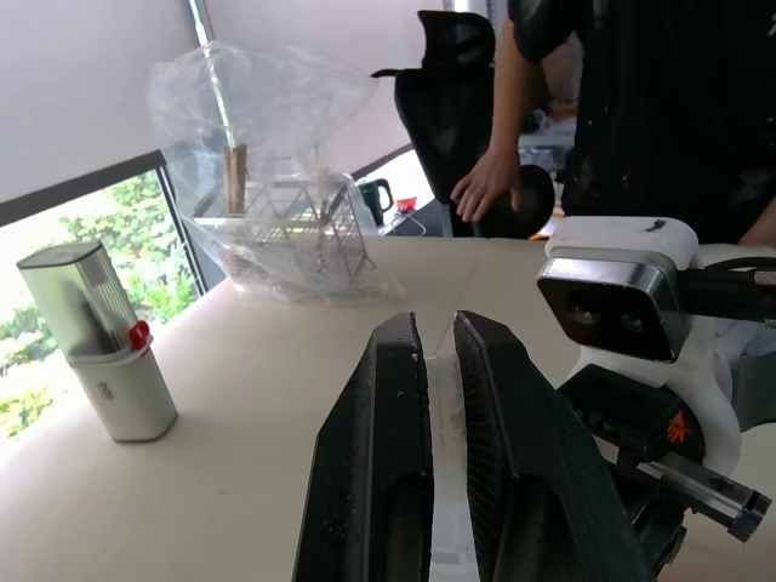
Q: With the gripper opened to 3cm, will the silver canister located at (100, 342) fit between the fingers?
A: no
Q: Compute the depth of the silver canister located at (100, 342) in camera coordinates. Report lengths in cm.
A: The depth is 42.2cm.
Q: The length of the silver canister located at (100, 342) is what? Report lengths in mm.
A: Roughly 198mm at its longest.
